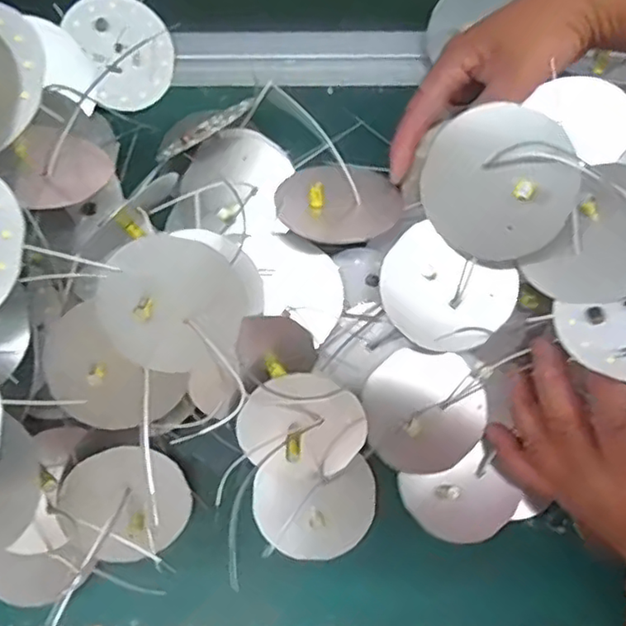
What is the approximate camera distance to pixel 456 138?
308 mm

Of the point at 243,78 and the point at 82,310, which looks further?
the point at 243,78

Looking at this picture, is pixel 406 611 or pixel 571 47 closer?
pixel 571 47

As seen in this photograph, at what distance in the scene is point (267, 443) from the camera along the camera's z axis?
36.5 centimetres

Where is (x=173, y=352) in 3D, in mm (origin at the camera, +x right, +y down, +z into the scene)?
(-75, 21, 326)

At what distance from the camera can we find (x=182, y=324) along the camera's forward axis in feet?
1.058

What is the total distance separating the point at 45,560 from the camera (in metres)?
0.358

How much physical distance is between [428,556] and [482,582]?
0.123ft

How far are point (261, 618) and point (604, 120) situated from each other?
34.8cm

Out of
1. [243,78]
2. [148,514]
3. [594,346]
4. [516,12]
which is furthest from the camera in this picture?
[243,78]

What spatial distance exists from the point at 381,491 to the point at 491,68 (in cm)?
25.6

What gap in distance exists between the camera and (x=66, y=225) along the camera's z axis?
14.28 inches

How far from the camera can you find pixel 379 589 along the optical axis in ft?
1.225

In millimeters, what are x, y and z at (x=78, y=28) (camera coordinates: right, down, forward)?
(-158, -192, 411)

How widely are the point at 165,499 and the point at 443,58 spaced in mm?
306

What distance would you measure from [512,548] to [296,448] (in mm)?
149

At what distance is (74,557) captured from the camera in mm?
356

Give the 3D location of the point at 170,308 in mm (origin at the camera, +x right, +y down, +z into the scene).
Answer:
(-75, -2, 319)

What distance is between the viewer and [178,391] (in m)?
0.343

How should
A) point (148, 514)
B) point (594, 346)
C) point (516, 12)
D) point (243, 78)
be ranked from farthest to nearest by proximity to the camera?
1. point (243, 78)
2. point (148, 514)
3. point (516, 12)
4. point (594, 346)

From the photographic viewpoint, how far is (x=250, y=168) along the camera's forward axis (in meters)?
0.386

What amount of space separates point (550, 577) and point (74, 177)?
36.9 cm

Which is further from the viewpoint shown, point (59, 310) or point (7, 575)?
point (7, 575)
